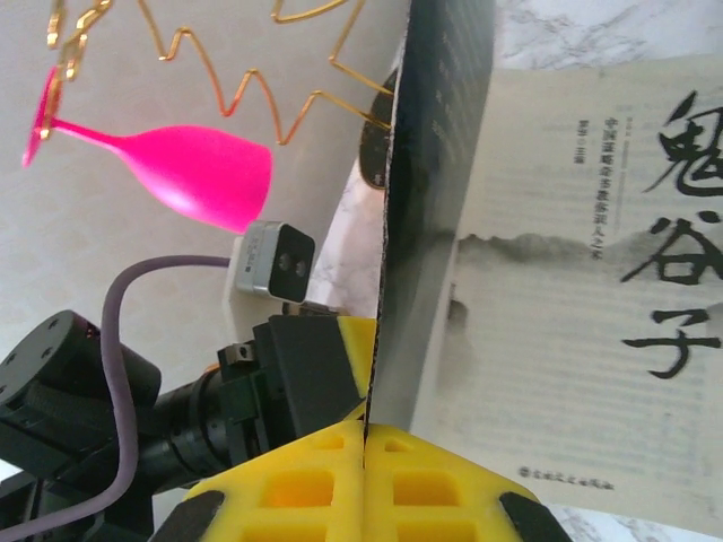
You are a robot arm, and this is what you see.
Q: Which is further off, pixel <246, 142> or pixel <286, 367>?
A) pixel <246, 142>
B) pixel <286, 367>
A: A
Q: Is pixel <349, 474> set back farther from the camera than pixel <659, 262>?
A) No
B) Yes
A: A
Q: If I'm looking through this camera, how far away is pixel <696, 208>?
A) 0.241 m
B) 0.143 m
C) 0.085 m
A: A
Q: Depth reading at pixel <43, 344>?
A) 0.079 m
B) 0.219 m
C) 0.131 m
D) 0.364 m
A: B
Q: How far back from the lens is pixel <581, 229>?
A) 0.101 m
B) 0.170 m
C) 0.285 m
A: C
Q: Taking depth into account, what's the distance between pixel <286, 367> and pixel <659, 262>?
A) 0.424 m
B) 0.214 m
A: B
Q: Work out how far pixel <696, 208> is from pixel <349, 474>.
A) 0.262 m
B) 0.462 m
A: A
